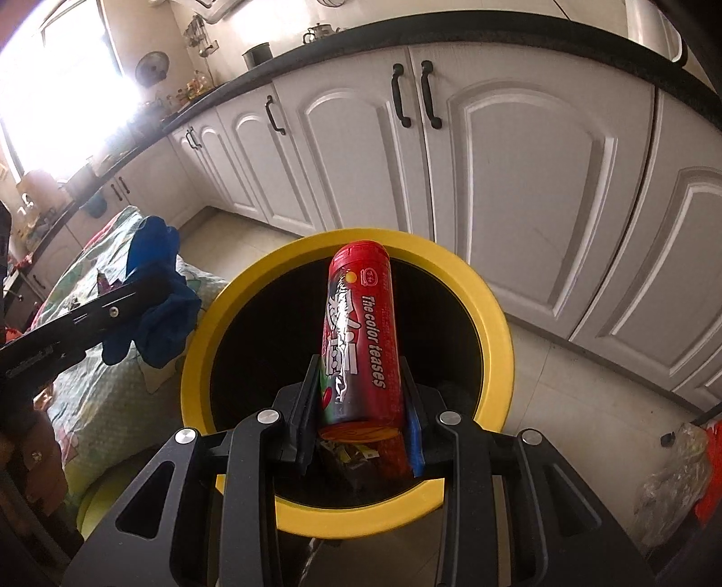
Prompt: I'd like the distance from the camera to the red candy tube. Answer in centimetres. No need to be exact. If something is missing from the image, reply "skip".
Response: 10

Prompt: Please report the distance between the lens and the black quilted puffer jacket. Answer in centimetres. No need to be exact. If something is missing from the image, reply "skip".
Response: skip

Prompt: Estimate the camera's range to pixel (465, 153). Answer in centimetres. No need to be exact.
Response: 41

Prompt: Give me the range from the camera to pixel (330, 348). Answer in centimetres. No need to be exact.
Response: 10

